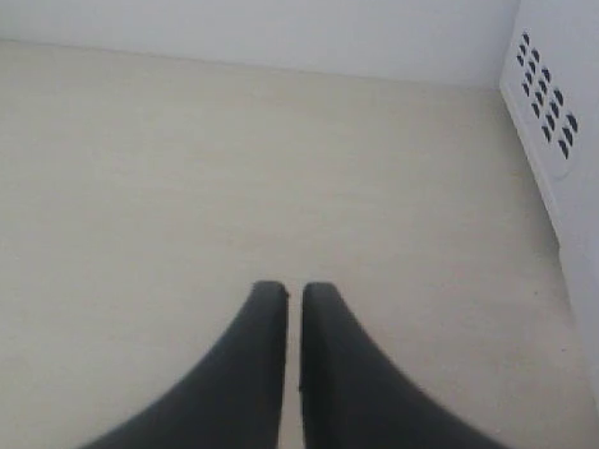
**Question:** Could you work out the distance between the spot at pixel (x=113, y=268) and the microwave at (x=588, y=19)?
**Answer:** Close to 34 centimetres.

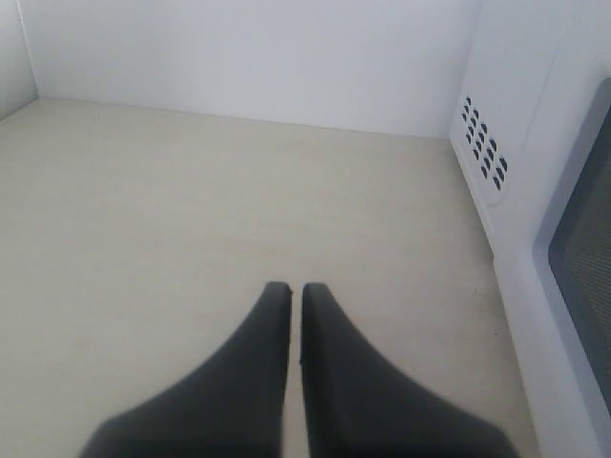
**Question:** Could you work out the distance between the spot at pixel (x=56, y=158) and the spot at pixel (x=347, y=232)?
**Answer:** Close to 35 centimetres.

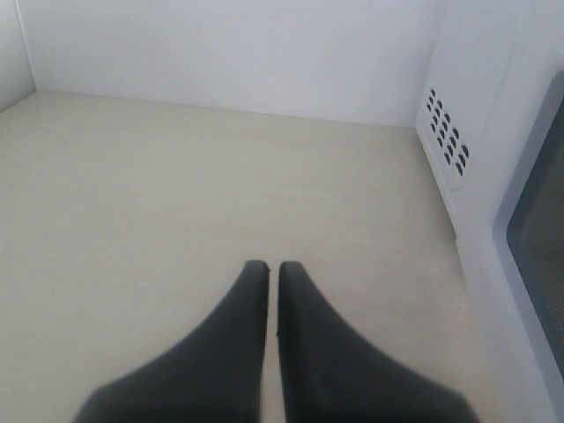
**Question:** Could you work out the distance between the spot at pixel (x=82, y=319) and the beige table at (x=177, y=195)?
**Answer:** Close to 17 centimetres.

